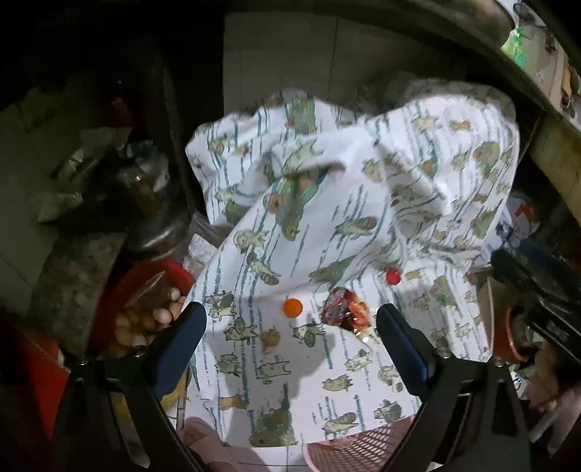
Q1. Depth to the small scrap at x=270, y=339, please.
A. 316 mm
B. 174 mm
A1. A.

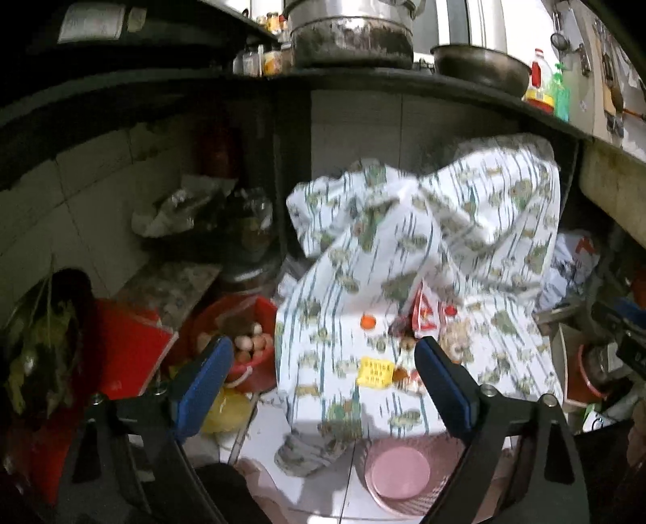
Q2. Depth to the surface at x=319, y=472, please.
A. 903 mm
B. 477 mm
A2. B.

